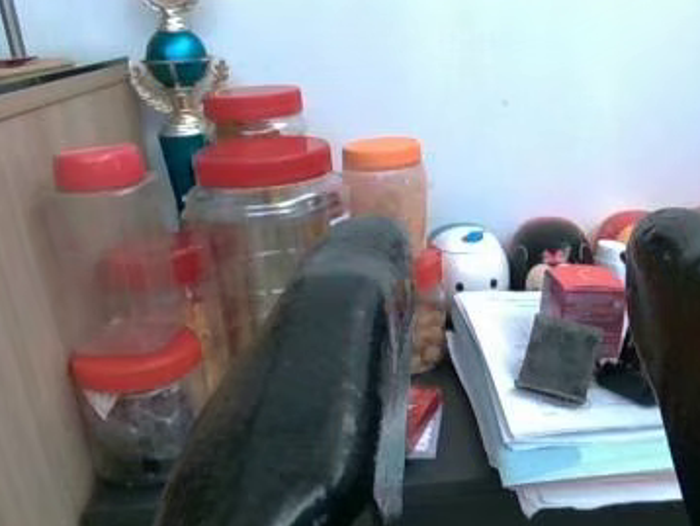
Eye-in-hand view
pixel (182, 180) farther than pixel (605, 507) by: 0.341 m.
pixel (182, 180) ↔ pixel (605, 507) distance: 0.586 m.
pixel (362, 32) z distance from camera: 0.923 m.
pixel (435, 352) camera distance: 0.819 m.
